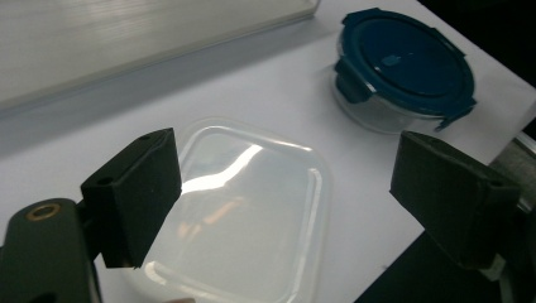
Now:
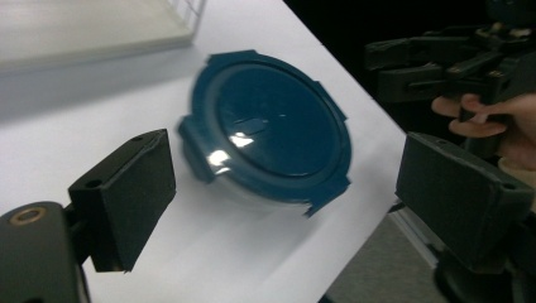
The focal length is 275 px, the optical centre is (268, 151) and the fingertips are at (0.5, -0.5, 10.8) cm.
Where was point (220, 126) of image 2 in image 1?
[367, 61]
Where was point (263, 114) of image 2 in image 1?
[396, 52]
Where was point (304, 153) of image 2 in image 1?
[433, 80]
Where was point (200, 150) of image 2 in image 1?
[358, 77]
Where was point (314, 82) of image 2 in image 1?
[430, 29]
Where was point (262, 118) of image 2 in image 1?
[396, 55]
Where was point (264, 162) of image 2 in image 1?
[404, 85]
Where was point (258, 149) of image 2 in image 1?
[397, 76]
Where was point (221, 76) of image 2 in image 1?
[359, 27]
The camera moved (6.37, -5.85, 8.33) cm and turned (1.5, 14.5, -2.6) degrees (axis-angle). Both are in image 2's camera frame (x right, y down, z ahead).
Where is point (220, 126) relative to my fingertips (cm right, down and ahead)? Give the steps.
In image 1: (367, 61)
Lens distortion: small
Without the rotation = (367, 61) rotated by (-1.5, -14.5, 2.6) degrees = (297, 77)
Shift in x = 297 - 220 = 77 px
Pixels from centre = 297 - 268 = 29 px
Depth = (focal length * move right - pixels from centre * move ahead) / shift = (275 * 6.37 - 29 * 8.33) / 77 = (1751.75 - 241.57) / 77 = 1510.18 / 77 = 19.6 cm
Right of the camera = (x - centre x) * depth / focal length = (220 - 268) * 19.6 / 275 = -3.4 cm
Down from the camera = (y - centre y) * depth / focal length = (126 - 151) * 19.6 / 275 = -1.8 cm
Offset = (right, down, depth) - fingertips = (-3.4, -1.8, 19.6) - (0.5, -0.5, 10.8) = (-3.9, -1.3, 8.8) cm
Between the fingers? no
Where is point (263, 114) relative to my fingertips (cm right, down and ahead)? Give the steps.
In image 1: (396, 52)
Lens distortion: small
Without the rotation = (396, 52) rotated by (-1.5, -14.5, 2.6) degrees = (322, 71)
Shift in x = 322 - 263 = 59 px
Pixels from centre = 322 - 268 = 54 px
Depth = (focal length * move right - pixels from centre * move ahead) / shift = (275 * 6.37 - 54 * 8.33) / 59 = (1751.75 - 449.82) / 59 = 1301.93 / 59 = 22.1 cm
Right of the camera = (x - centre x) * depth / focal length = (263 - 268) * 22.1 / 275 = -0.4 cm
Down from the camera = (y - centre y) * depth / focal length = (114 - 151) * 22.1 / 275 = -3.0 cm
Offset = (right, down, depth) - fingertips = (-0.4, -3.0, 22.1) - (0.5, -0.5, 10.8) = (-0.9, -2.5, 11.3) cm
Between the fingers? no
